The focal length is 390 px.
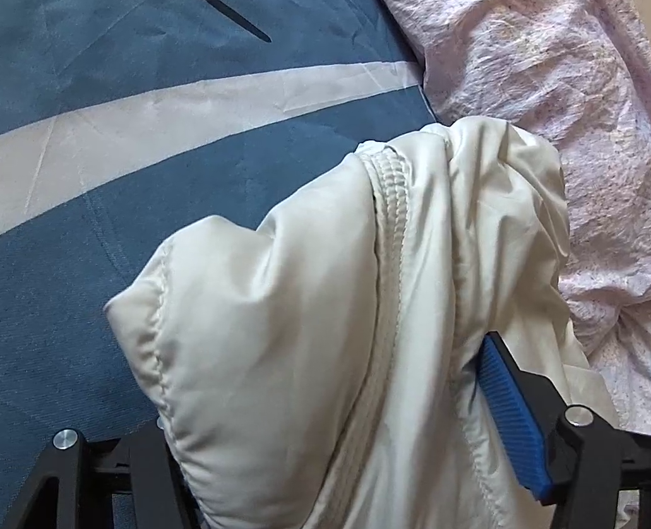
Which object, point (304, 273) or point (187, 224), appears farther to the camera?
point (187, 224)

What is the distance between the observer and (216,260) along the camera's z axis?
85mm

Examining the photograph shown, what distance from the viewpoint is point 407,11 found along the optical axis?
1.021 ft

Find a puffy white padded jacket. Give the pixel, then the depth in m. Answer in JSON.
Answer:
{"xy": [316, 305], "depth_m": 0.088}

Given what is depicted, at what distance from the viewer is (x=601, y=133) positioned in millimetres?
323

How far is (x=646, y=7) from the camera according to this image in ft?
1.027

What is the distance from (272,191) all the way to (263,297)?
9.3 centimetres

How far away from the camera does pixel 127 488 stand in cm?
7.0

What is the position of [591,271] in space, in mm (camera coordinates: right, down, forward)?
(300, 12, 366)

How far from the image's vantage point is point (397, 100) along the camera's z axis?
0.299 m

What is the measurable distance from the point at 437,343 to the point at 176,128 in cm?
11.8

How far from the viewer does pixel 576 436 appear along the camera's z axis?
65 millimetres

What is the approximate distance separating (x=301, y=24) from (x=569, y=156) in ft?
0.959

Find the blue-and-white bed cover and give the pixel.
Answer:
(31,97)

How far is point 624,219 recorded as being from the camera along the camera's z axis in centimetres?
33.5

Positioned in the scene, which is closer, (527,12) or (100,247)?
(100,247)

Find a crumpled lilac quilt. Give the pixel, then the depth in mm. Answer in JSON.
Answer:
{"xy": [537, 53], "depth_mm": 299}

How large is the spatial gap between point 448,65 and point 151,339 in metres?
0.360

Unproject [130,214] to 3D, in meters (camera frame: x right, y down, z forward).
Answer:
(-0.064, -0.015, 0.114)

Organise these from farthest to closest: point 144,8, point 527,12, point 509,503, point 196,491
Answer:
1. point 527,12
2. point 144,8
3. point 509,503
4. point 196,491
